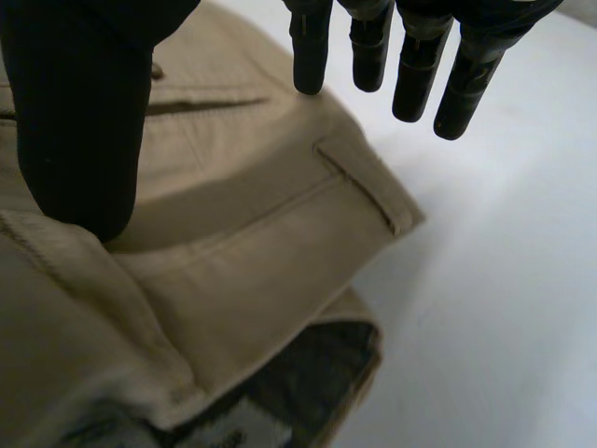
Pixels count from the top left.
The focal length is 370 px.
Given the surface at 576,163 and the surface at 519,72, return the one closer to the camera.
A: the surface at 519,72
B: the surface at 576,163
B
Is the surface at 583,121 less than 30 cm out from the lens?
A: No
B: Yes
A
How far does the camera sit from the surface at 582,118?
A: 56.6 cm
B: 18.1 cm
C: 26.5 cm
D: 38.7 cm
D
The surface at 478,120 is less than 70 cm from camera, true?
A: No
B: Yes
B
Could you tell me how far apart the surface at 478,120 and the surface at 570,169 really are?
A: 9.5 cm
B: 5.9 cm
A
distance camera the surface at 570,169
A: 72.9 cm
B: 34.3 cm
B
